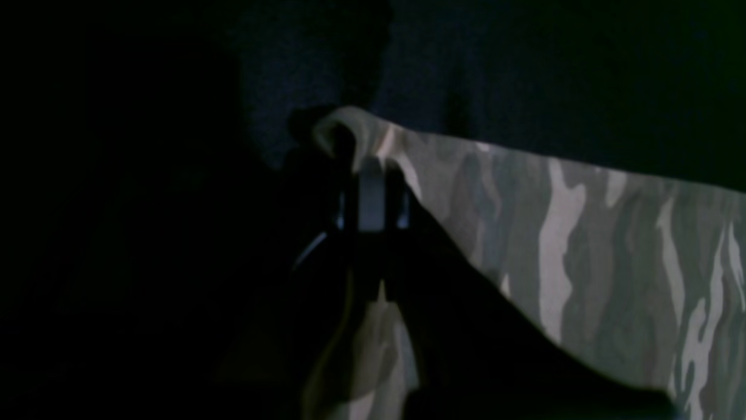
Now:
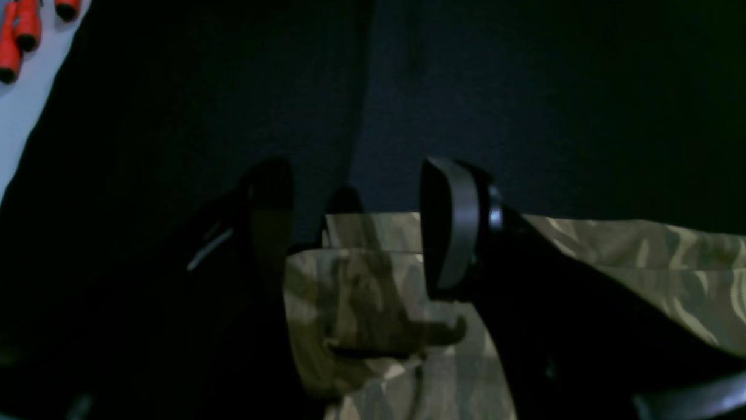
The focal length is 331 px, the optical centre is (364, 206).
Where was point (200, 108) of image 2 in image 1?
out of view
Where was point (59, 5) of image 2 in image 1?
out of view
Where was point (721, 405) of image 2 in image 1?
on the gripper
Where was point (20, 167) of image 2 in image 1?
out of view
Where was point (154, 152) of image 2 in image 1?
out of view
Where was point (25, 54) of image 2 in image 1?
out of view
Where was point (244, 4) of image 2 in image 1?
out of view
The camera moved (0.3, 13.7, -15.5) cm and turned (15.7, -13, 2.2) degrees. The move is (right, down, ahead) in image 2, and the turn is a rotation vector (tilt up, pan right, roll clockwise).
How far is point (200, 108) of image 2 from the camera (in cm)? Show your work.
In image 1: out of view, so can't triangulate
Depth by eye ≈ 23.6 cm
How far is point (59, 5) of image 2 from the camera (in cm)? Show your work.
In image 1: out of view, so can't triangulate
Depth by eye ≈ 24.8 cm
